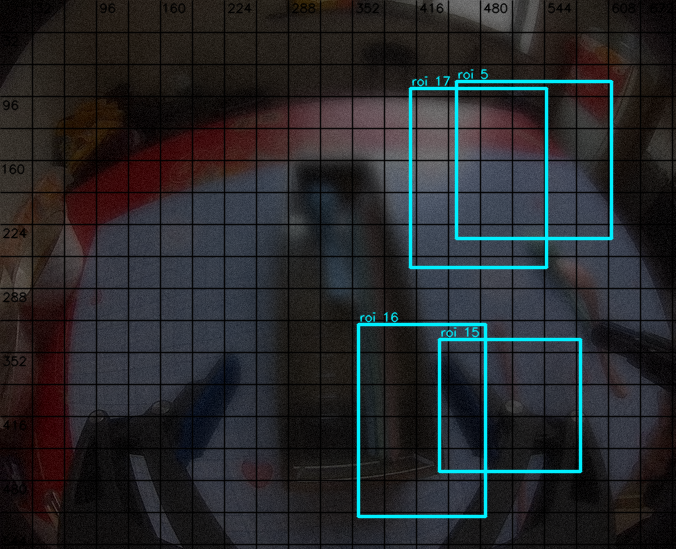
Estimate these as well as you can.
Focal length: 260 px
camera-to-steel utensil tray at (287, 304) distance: 17 cm
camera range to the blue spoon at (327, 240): 23 cm
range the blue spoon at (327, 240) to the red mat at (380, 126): 27 cm
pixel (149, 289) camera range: 22 cm
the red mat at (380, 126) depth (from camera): 37 cm
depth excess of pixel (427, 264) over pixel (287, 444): 11 cm
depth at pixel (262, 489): 14 cm
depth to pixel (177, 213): 27 cm
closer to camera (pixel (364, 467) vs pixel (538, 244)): pixel (364, 467)
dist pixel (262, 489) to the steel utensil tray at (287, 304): 14 cm
